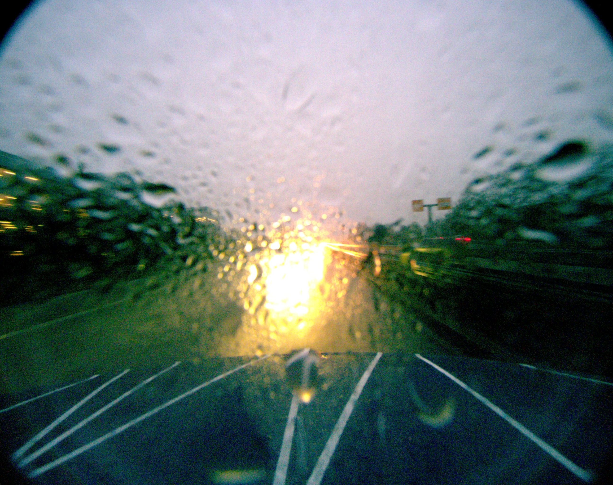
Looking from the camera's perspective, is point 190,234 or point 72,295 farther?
point 190,234

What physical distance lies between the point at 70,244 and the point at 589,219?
54033 mm

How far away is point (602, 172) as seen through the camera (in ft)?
89.3

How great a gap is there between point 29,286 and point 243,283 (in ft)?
43.2

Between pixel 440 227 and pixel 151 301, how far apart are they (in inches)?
1563

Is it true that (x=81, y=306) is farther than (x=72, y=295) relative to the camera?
No

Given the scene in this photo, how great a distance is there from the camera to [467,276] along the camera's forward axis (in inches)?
205

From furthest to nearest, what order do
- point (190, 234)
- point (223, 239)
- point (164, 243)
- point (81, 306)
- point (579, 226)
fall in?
point (223, 239), point (190, 234), point (164, 243), point (579, 226), point (81, 306)

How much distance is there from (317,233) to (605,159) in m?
36.7

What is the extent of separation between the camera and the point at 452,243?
1153 cm

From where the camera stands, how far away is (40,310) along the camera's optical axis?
641cm

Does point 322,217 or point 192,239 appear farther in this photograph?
point 192,239

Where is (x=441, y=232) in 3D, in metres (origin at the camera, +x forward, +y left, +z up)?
(35.61, -22.17, 2.07)

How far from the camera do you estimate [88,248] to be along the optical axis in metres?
24.8

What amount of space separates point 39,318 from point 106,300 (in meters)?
1.71

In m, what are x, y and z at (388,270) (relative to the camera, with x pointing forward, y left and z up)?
(9.99, -3.74, -1.20)

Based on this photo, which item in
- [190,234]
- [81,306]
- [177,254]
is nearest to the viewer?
[81,306]

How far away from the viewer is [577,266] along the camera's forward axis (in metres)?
2.67

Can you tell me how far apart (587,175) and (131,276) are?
47433 millimetres

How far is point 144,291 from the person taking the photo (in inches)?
335

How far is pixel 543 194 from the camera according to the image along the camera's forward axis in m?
32.1

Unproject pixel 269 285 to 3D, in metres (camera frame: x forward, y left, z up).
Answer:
(8.97, 1.62, -1.66)

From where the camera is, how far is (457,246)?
11.3 m
